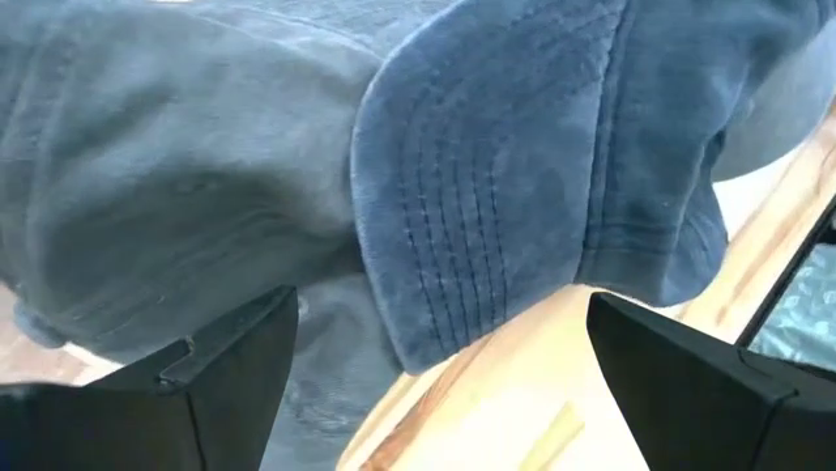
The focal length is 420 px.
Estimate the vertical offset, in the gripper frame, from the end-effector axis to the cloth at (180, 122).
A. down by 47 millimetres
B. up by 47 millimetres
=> B. up by 47 millimetres
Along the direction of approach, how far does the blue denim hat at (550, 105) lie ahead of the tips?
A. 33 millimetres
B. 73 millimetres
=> A. 33 millimetres
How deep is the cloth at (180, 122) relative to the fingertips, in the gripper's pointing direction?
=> 5 millimetres
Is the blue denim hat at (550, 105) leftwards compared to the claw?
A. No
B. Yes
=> A. No
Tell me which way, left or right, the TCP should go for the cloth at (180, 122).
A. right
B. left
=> B. left
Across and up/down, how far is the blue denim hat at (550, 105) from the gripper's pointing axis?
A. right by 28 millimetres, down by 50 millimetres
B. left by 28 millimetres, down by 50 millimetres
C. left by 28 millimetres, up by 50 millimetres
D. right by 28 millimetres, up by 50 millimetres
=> D. right by 28 millimetres, up by 50 millimetres
